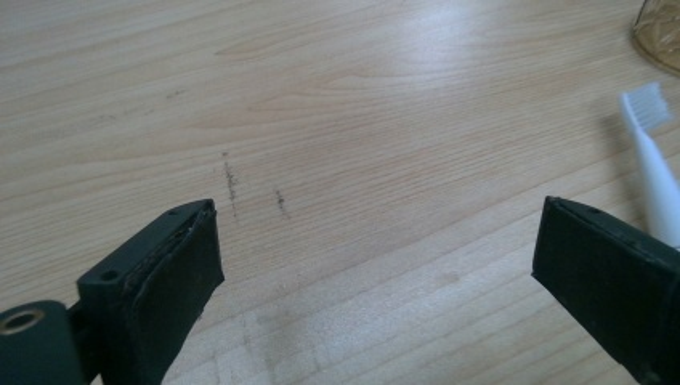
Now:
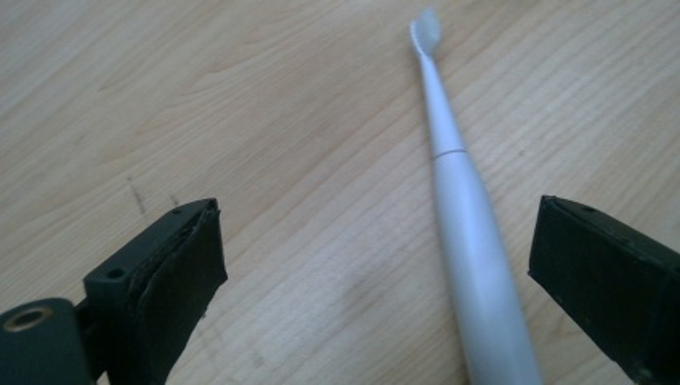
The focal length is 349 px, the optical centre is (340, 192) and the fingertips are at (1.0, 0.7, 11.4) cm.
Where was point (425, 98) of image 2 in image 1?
[638, 173]
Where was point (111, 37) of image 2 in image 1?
[244, 11]
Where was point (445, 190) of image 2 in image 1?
out of view
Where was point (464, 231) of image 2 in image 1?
out of view
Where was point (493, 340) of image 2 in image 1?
out of view
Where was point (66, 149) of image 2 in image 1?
[153, 100]
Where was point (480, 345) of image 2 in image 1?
out of view
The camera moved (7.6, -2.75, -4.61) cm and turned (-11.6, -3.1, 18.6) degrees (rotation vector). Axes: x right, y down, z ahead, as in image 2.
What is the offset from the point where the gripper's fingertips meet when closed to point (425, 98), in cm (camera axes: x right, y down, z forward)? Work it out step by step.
Match in image 1: (638, 173)
Lens distortion: small
With the camera's turn undone = (638, 173) rotated by (11.6, 3.1, -18.6) degrees = (656, -12)
Disparity in x = 656 − 425 = 231 px
Pixels from centre = 656 − 340 = 316 px
Depth = (focal length × move right − pixels from centre × move ahead) ÷ disparity = (349 × 7.6 − 316 × (-4.61)) ÷ 231 = (2652.4 − (-1456.76)) ÷ 231 = 4109.16 ÷ 231 = 17.8 cm
Right of the camera = (x − centre x) × depth ÷ focal length = (425 − 340) × 17.8 ÷ 349 = 4.3 cm
Down from the camera = (y − centre y) × depth ÷ focal length = (98 − 192) × 17.8 ÷ 349 = -4.8 cm
Offset = (right, down, depth) − fingertips = (4.3, -4.8, 17.8) − (1.0, 0.7, 11.4) = (3.3, -5.5, 6.4) cm
Would the fingertips close on that exact spot? no
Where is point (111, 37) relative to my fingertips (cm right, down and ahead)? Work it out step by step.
Match in image 1: (244, 11)
Lens distortion: small
With the camera's turn undone = (244, 11) rotated by (11.6, 3.1, -18.6) degrees = (183, -40)
Disparity in y = -40 − 37 = -77 px
Pixels from centre = -40 − 192 = -232 px
Depth = (focal length × move down − pixels from centre × move ahead) ÷ disparity = (349 × (-2.75) − (-232) × (-4.61)) ÷ (-77) = (-959.75 − 1069.52) ÷ (-77) = -2029.27 ÷ (-77) = 26.4 cm
Right of the camera ≈ -17.5 cm
Down from the camera ≈ -11.9 cm
Offset = (right, down, depth) − fingertips = (-17.5, -11.9, 26.4) − (1.0, 0.7, 11.4) = (-18.5, -12.6, 15.0) cm
Would the fingertips close on that exact spot? no
